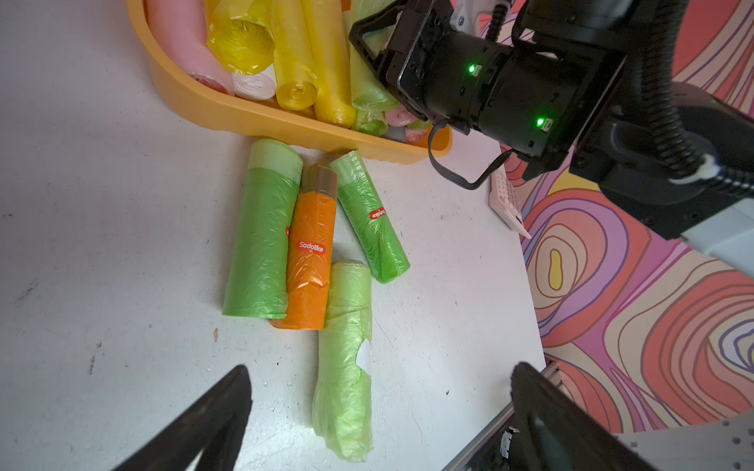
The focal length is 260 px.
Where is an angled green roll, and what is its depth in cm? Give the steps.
Location: (359, 201)
Edges: (340, 157), (395, 277)
Apparent span = sqrt((395 - 340)^2 + (277 - 157)^2) = 132 px
True span: about 13.9 cm
Distance from the camera = focal length * true span / apparent span = 260 * 13.9 / 132 = 27.4 cm
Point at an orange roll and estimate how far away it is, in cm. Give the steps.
Location: (312, 224)
Edges: (296, 329), (319, 165)
Apparent span = sqrt((319 - 296)^2 + (329 - 165)^2) = 166 px
True span: about 14.3 cm
Distance from the camera = focal length * true span / apparent span = 260 * 14.3 / 166 = 22.4 cm
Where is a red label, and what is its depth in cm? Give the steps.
Location: (304, 246)
Edges: (297, 245), (326, 250)
Apparent span = sqrt((326 - 297)^2 + (250 - 245)^2) = 29 px
True span: about 2.6 cm
Distance from the camera = focal length * true span / apparent span = 260 * 2.6 / 29 = 23.3 cm
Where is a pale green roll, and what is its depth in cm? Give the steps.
Location: (341, 404)
Edges: (318, 361), (369, 360)
Apparent span = sqrt((369 - 318)^2 + (361 - 360)^2) = 51 px
True span: about 4.6 cm
Distance from the camera = focal length * true span / apparent span = 260 * 4.6 / 51 = 23.5 cm
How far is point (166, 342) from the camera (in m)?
0.192
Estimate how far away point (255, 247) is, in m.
0.213
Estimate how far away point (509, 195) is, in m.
0.608
